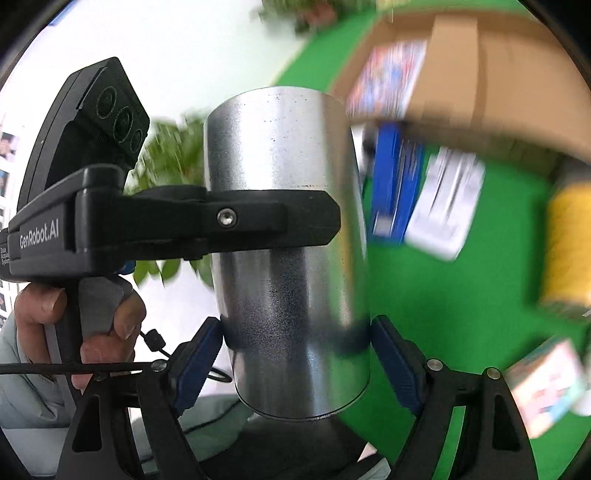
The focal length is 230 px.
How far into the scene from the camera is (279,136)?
0.086 meters

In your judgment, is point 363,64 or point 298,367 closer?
point 298,367

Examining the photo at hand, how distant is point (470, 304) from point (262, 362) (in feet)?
0.691

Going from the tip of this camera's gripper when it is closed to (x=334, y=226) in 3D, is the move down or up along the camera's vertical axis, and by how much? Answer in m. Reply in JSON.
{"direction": "up", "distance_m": 0.046}

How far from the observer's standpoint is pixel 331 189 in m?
0.093

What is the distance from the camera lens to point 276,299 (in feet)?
0.292

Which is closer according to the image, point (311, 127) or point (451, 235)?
point (311, 127)

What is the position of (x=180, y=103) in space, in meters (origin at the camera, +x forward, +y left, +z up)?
(0.746, 0.503, 0.647)

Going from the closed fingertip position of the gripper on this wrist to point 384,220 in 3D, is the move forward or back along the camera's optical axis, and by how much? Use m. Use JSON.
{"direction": "forward", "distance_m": 0.124}

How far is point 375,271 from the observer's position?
0.272m

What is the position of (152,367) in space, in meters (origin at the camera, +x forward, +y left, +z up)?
(0.067, 0.056, -0.045)

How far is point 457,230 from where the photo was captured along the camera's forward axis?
18.6 cm

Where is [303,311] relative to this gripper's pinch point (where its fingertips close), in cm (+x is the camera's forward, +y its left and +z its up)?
(-4.0, -0.2, 1.2)

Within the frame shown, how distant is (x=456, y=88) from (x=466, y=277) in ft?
0.685

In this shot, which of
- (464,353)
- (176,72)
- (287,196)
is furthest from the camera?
(176,72)

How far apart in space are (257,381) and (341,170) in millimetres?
105

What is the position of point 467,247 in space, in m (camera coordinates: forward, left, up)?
(0.191, -0.181, 0.004)

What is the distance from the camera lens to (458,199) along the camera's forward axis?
18.7 centimetres

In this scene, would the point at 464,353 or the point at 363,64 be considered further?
the point at 363,64

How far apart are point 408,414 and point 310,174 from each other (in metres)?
0.279

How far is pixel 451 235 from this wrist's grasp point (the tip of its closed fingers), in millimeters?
175

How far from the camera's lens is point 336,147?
95 millimetres

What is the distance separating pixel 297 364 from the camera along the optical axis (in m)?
0.090

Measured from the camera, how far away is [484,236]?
0.583 feet

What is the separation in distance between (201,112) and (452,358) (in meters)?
1.129

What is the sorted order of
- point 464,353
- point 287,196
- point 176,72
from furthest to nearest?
point 176,72 > point 464,353 > point 287,196

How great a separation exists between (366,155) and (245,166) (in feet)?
0.782
